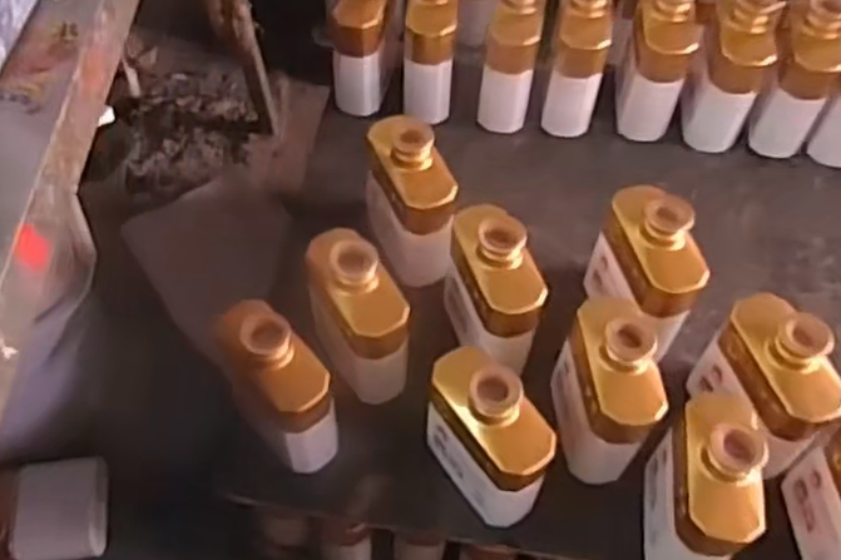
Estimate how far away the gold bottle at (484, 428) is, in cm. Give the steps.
Endpoints: (438, 358), (533, 505)
Physical size: about 14.1 cm
Size in the image = sqrt((533 - 438)^2 + (505 - 358)^2) = 175 px
Focal length: about 850 px
Distance from the camera = focal length * physical size / size in the image = 850 * 14.1 / 175 = 68.5 cm
